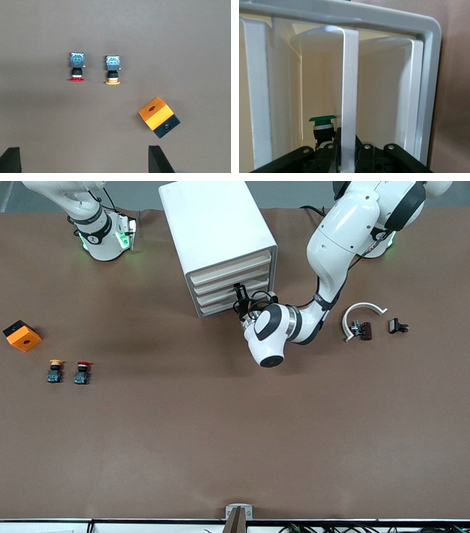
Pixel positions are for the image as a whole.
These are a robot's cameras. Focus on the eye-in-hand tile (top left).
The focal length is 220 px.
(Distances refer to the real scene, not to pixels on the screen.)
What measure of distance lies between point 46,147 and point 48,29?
13.33 inches

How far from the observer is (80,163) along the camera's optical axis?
0.660 metres

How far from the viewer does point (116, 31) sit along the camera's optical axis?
0.581 metres

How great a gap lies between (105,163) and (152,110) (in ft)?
0.734

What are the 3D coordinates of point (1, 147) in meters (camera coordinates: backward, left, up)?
(-0.615, 0.327, -0.175)

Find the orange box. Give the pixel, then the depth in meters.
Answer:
[159,116], 0.572 meters

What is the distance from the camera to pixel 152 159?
143mm

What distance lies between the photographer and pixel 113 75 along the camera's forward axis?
1.906 ft

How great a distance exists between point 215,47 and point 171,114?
0.236m

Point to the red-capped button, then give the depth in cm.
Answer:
(76, 67), 56.2 cm

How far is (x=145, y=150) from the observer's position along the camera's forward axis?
2.220 ft

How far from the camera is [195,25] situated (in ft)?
1.985

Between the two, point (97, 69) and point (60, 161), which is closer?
point (97, 69)

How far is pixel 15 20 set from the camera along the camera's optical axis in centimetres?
53.8

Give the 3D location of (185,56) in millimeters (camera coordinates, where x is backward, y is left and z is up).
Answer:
(-623, -196, 85)

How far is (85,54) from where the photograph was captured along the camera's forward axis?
1.916ft

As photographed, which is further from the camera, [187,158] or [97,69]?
[187,158]

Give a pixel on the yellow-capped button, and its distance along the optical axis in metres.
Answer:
(112, 69), 0.576 metres

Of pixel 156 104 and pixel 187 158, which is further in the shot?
pixel 187 158

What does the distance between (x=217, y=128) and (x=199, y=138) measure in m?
0.063
